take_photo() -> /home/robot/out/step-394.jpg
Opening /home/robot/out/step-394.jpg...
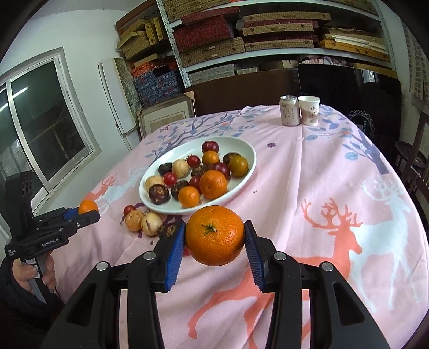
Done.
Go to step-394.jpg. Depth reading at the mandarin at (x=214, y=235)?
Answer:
101 mm
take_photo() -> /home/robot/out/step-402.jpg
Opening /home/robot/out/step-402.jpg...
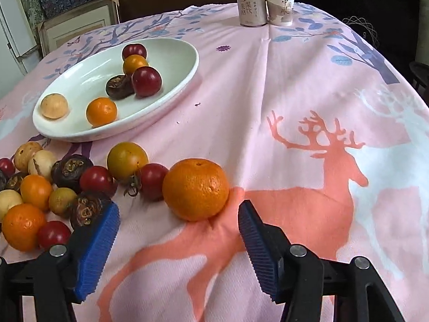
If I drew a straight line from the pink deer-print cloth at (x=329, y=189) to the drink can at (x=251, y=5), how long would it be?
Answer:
426 mm
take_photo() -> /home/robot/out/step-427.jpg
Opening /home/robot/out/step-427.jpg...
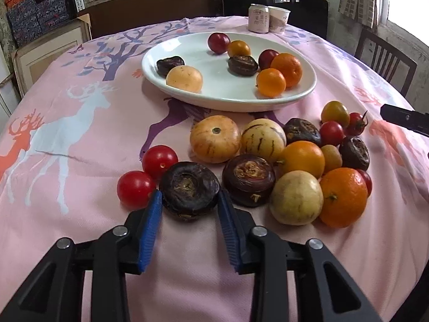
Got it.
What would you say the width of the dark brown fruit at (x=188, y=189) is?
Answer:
37 mm
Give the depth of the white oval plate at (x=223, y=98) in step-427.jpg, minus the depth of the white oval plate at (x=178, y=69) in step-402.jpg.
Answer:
-153 mm
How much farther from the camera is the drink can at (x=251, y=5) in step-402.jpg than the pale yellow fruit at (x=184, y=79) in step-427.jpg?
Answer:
220 mm
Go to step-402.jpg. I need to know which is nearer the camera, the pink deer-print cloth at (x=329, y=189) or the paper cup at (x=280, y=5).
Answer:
the pink deer-print cloth
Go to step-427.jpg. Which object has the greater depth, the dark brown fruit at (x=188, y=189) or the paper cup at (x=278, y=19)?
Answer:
the paper cup
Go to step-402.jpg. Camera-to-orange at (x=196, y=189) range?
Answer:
151 mm
